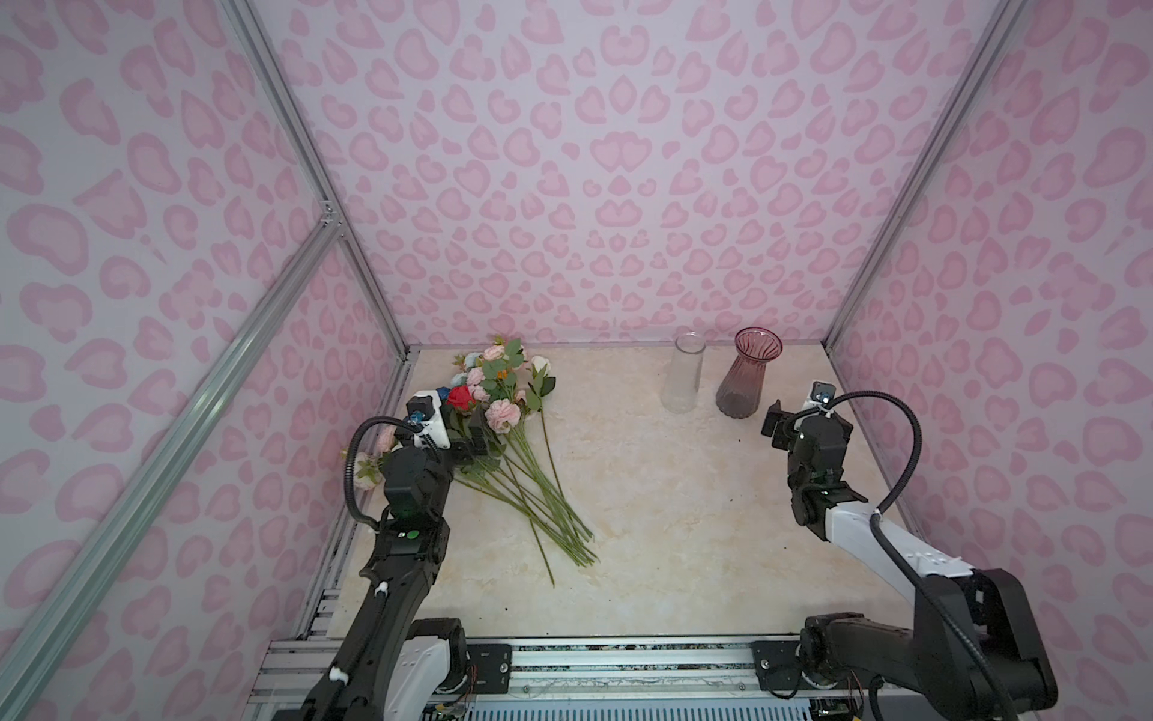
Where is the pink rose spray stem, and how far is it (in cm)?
(512, 473), 96.7 cm
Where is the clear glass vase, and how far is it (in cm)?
(679, 392), 109.1 cm
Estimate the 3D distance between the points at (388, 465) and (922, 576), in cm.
62.6
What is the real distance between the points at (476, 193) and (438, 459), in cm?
58.3
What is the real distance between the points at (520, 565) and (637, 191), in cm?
79.8
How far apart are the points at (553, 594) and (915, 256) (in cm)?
101.2
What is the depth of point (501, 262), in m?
1.072
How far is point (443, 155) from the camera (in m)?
0.890
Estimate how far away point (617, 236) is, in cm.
102.9
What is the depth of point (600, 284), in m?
1.126
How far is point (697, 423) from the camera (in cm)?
107.3
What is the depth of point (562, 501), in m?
0.933
